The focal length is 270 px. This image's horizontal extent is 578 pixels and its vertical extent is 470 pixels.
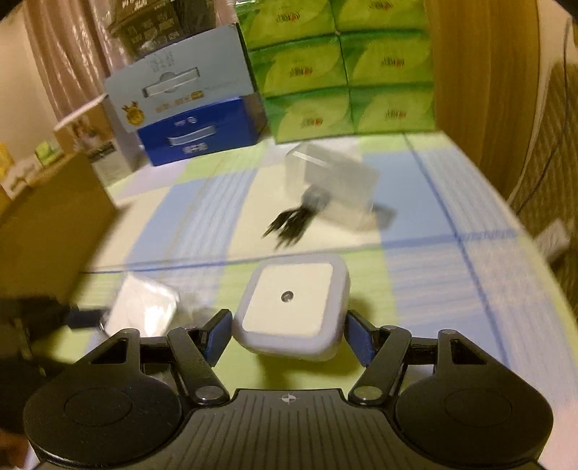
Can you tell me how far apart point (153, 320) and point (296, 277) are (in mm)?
114

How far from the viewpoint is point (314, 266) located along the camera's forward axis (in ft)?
0.448

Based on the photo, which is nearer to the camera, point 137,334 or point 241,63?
point 137,334

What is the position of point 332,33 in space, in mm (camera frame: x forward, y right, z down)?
(281, 61, -300)

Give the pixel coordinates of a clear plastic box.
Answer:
(332, 180)

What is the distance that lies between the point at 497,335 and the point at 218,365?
213 mm

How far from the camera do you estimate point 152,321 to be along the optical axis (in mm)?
172

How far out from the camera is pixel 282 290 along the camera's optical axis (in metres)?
0.134

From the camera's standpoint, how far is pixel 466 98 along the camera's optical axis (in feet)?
1.626

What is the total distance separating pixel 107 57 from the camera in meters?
0.987

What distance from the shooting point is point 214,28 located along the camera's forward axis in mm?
333

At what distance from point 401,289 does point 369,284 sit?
26 mm

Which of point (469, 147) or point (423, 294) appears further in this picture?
point (469, 147)

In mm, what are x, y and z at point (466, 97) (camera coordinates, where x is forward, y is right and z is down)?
(493, 451, -388)

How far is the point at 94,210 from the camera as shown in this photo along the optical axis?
0.334 m

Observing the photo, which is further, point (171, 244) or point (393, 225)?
point (171, 244)

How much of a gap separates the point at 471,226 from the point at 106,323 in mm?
350

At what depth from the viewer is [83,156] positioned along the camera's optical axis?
0.304m
